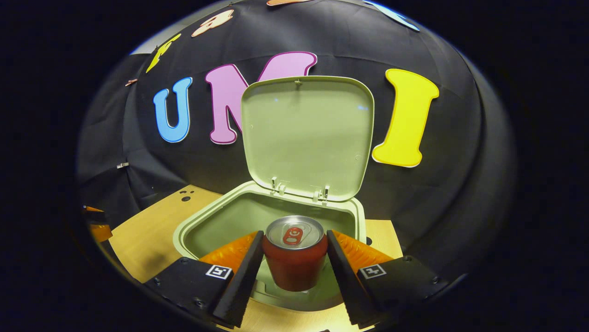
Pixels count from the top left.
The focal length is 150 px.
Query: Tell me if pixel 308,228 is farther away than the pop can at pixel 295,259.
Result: Yep
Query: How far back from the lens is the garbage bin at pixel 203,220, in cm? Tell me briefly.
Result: 16.3 cm.
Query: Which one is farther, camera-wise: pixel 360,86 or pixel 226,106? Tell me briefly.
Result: The more distant is pixel 226,106.
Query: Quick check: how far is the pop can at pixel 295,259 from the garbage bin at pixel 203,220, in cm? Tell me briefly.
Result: Roughly 14.3 cm.
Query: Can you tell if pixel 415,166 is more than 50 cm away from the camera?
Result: Nope
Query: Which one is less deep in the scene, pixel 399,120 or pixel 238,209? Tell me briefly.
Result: I'd say pixel 238,209.
